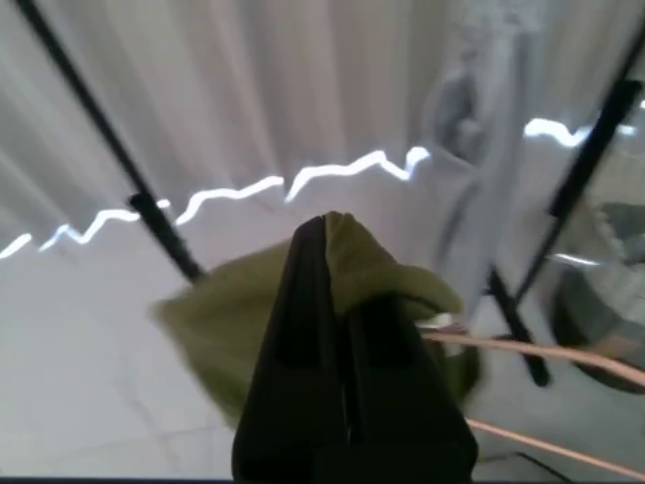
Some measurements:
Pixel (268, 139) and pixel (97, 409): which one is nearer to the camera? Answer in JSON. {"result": "pixel (97, 409)"}
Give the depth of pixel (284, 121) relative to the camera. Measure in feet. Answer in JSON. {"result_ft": 4.5}
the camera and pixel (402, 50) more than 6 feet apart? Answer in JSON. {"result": false}
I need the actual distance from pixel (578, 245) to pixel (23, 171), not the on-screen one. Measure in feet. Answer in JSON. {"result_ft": 5.0}
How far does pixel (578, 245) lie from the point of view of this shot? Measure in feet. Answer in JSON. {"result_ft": 3.1}
